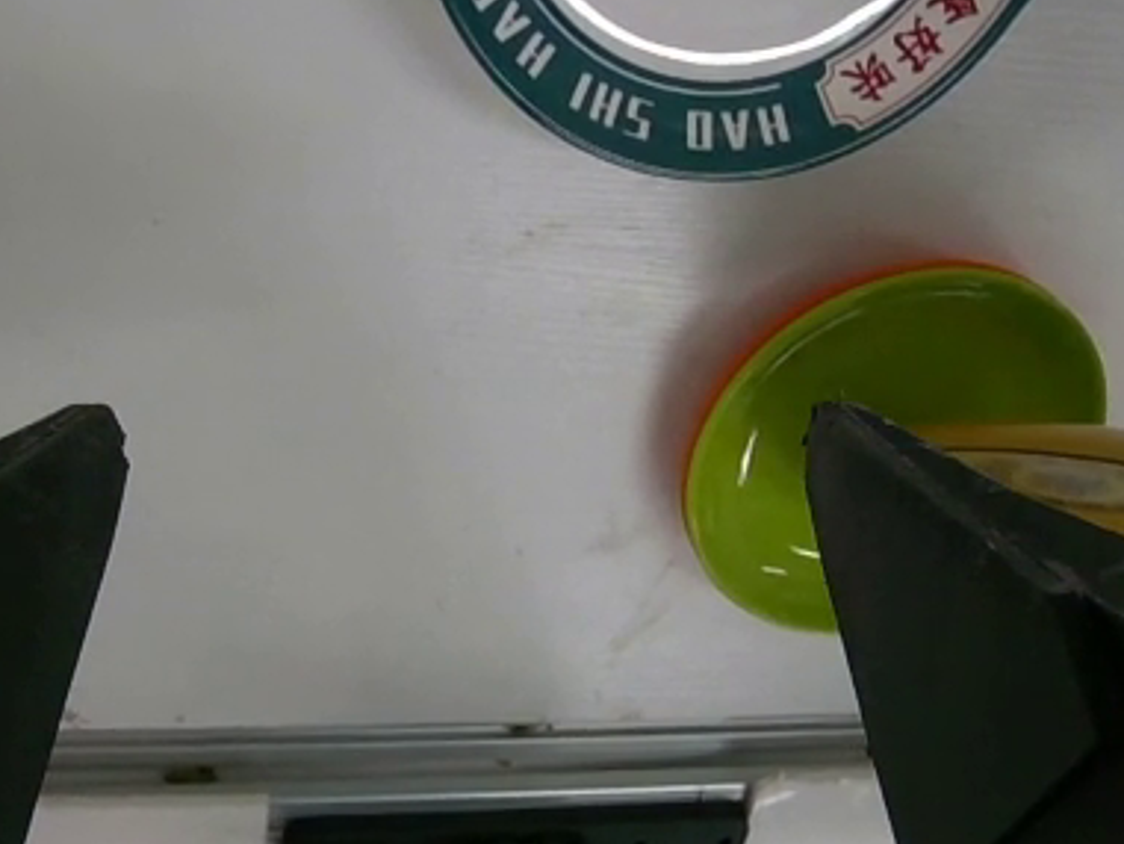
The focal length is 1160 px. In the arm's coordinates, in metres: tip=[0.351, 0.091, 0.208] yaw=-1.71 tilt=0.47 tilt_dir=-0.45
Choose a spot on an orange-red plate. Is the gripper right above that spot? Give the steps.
Orange-red plate: pixel (712, 450)
Going straight down, the gripper lands at: (373, 67)
Error right in the picture ~ 0.105 m
Error up in the picture ~ -0.132 m
Picture right, in the arm's axes = (cos(yaw), sin(yaw)) = (cos(-1.71), sin(-1.71)) = (-0.139, -0.990)
Picture up, in the arm's axes = (-sin(yaw), cos(yaw)) = (0.990, -0.139)
Move = error right * picture right + error up * picture up = 0.105 * (-0.139, -0.990) + (-0.132) * (0.990, -0.139) = (-0.145, -0.086) m
Target = tip + move = (0.351, 0.091) + (-0.145, -0.086) = (0.206, 0.005) m
Length of the move = sqrt((-0.145)**2 + (-0.086)**2) = 0.169 m
Lined up (within 0.02 m)? 0.169 >= 0.02, so no
